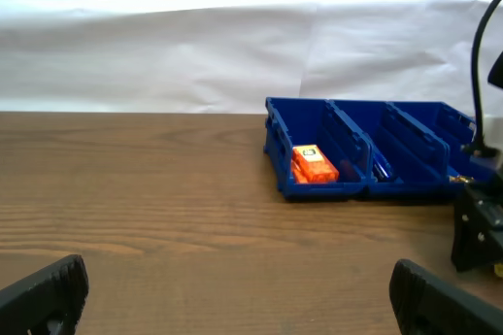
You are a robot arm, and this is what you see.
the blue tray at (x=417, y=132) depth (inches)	16.6
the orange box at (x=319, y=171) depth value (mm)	385
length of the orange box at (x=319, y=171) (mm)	60
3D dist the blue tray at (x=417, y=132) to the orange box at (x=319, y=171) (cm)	15.6
